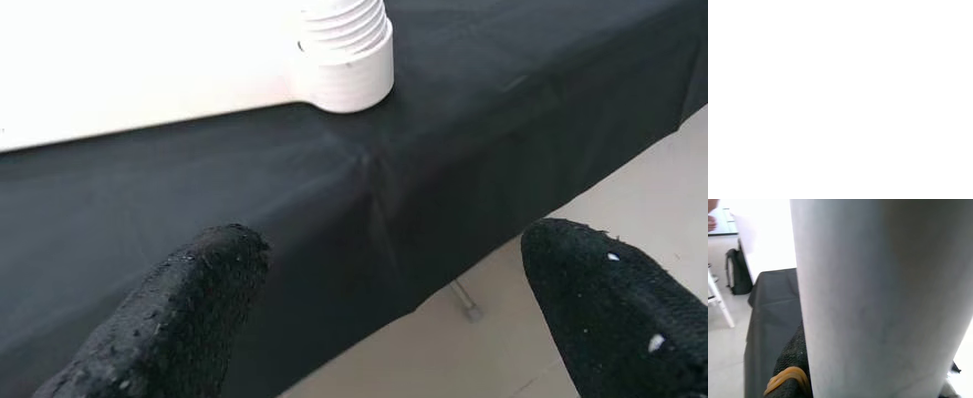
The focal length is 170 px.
Relative to the camera, pixel (778,364) sits at a depth of 6.3 centimeters.
Pixel (850,341) appears at a camera distance of 5.5 centimeters.
Looking through the camera, the leg at (882,299) is about 4.7 centimeters away.
Pixel (930,291) has a depth from the camera of 4.6 centimeters.
Measured from the camera, the closer of pixel (821,216) and pixel (720,367) is pixel (821,216).
The camera sees pixel (852,345) at a depth of 5.5 centimeters.
The distance between the lens and pixel (949,208) is 4.0 centimeters.
